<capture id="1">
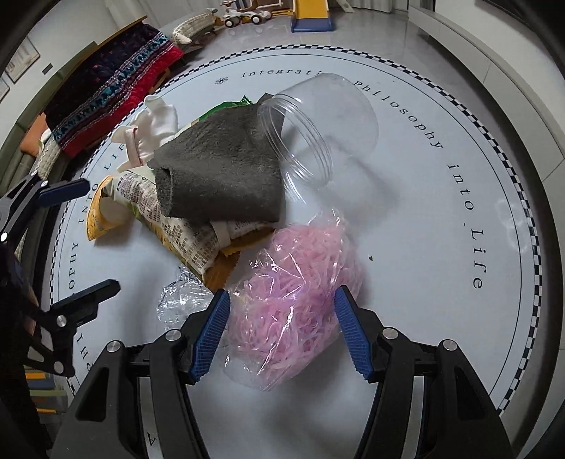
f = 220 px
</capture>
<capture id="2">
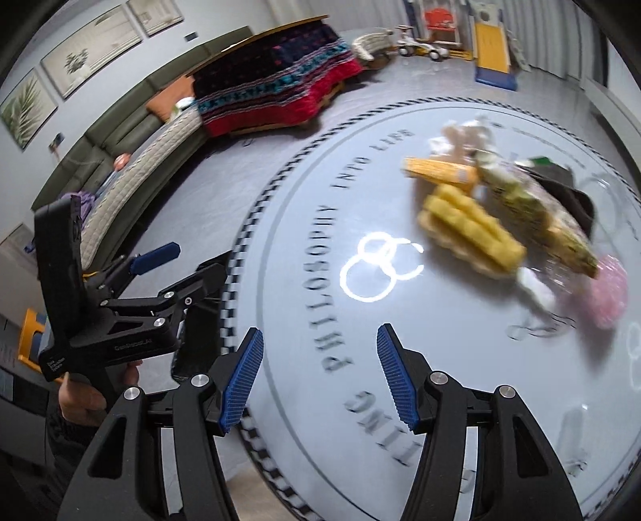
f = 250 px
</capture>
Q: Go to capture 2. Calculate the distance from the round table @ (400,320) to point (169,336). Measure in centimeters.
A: 18.7 centimeters
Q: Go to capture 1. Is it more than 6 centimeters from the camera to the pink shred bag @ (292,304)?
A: yes
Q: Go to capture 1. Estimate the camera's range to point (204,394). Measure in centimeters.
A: 14.0 centimeters
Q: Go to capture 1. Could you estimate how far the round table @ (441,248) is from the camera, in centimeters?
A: 14.8 centimeters
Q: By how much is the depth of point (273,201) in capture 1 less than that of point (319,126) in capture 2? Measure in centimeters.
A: 111.7 centimeters
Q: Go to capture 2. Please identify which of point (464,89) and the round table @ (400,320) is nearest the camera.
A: the round table @ (400,320)
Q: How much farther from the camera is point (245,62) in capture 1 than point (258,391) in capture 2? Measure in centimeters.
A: 7.9 centimeters
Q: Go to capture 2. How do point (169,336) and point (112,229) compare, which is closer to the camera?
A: point (169,336)
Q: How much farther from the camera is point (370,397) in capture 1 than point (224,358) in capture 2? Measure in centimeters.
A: 3.4 centimeters
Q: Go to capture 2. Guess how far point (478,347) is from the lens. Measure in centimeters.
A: 17.7 centimeters
